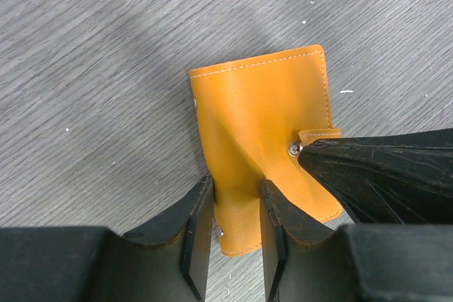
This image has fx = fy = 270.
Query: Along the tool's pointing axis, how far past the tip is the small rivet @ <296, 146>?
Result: 0.6 inches.
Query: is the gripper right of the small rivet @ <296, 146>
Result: No.
